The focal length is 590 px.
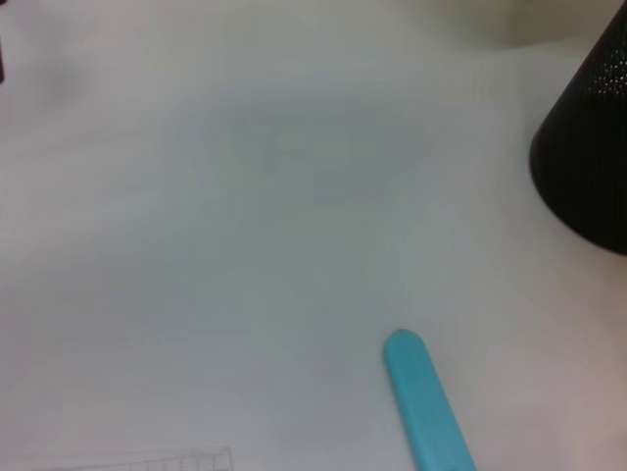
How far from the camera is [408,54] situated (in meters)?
0.281

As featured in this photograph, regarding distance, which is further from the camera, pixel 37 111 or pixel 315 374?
pixel 37 111

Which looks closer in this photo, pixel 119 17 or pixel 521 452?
pixel 521 452

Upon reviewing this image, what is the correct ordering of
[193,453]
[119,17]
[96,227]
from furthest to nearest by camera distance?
[119,17], [96,227], [193,453]

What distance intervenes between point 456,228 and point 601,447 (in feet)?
0.303

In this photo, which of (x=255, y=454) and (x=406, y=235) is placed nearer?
(x=255, y=454)

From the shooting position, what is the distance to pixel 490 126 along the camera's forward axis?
0.265 meters

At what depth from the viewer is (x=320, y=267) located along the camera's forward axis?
0.734 feet

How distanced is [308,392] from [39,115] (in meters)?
0.156

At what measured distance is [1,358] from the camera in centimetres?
19.6

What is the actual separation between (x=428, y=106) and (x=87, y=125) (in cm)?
14.6

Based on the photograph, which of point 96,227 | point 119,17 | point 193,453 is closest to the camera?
point 193,453

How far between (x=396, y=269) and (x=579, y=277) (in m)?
0.072

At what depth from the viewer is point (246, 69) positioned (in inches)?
10.51

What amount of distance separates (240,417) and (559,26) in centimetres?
24.5

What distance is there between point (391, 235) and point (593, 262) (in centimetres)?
8.1

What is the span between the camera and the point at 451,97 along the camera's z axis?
0.271 metres

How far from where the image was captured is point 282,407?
198 mm

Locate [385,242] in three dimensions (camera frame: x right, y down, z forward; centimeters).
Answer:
(2.6, 0.2, 23.2)

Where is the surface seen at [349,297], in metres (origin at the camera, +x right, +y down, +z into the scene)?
(0.011, 0.023, 0.219)

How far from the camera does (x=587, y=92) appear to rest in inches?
8.46

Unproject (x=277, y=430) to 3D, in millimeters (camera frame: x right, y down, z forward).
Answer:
(-14, 63, 194)

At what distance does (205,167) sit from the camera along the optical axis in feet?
0.787
